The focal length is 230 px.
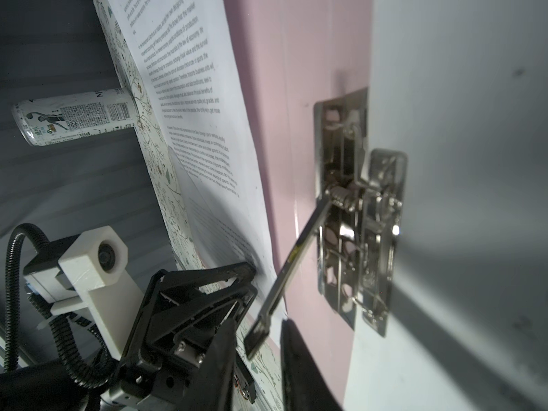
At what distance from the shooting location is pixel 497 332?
6.6 cm

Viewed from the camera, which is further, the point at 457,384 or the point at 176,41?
the point at 176,41

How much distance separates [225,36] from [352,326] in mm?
140

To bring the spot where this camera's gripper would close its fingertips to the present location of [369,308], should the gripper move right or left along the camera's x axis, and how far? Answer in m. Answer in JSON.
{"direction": "right", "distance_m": 0.047}

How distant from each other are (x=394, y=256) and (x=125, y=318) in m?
0.184

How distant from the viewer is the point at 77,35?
37.6 centimetres

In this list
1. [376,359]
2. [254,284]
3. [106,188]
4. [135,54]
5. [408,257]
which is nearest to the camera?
[408,257]

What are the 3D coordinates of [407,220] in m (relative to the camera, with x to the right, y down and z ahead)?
(0.040, 0.004, 0.073)

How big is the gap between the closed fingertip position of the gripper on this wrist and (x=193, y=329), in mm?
103

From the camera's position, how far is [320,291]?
0.125 metres

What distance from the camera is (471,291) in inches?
2.64

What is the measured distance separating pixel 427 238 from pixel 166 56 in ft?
0.667

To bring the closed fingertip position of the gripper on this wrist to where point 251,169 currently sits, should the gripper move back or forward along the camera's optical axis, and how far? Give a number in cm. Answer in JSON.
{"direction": "forward", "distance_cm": 3.7}

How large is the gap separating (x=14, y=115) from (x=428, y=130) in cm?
43.6

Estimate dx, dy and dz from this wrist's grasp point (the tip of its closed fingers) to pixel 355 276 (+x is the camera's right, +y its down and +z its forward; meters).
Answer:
(0.040, -0.021, 0.002)

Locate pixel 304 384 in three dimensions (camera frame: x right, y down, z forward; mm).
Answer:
(8, 45, 63)

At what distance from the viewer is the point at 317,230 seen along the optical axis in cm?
10.0

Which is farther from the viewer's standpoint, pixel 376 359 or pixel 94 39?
pixel 94 39

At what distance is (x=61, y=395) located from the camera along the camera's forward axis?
0.160 meters

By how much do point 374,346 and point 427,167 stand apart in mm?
79

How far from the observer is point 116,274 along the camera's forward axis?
153 millimetres

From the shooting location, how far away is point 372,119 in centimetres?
6.9

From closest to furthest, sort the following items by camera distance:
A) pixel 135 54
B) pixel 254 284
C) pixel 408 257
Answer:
1. pixel 408 257
2. pixel 254 284
3. pixel 135 54

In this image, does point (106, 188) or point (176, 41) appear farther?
point (106, 188)

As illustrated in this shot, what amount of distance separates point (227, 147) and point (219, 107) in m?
0.023

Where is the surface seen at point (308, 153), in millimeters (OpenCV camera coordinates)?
(14, -20, 96)

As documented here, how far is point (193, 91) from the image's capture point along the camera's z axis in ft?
0.507
